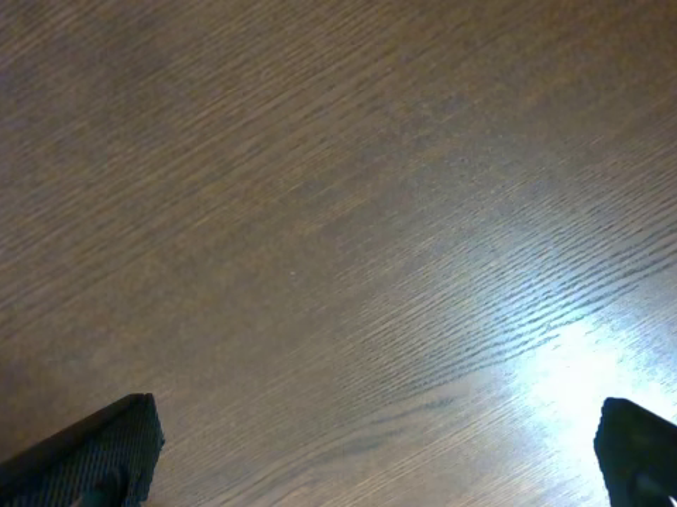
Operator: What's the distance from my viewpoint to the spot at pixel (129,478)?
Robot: 88 millimeters.
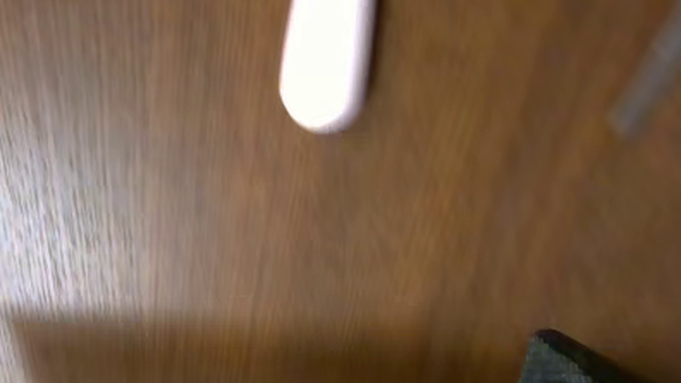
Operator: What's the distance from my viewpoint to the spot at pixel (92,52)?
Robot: 153 millimeters.
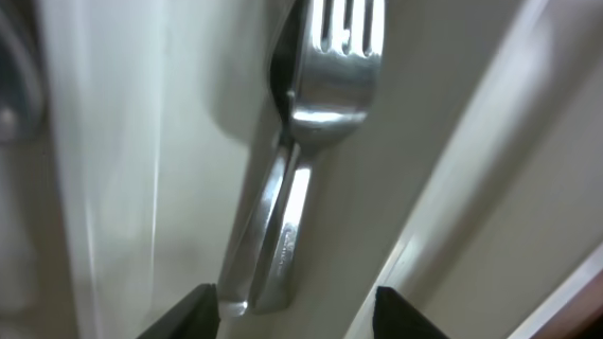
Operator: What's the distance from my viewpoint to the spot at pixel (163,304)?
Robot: 183 millimeters.
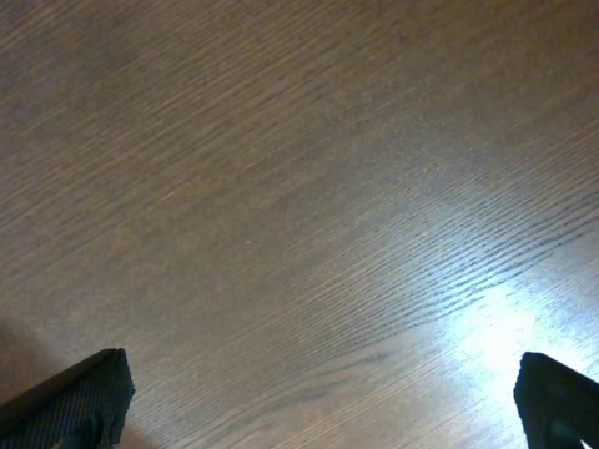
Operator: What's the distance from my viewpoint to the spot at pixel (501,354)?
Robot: 287 millimeters.
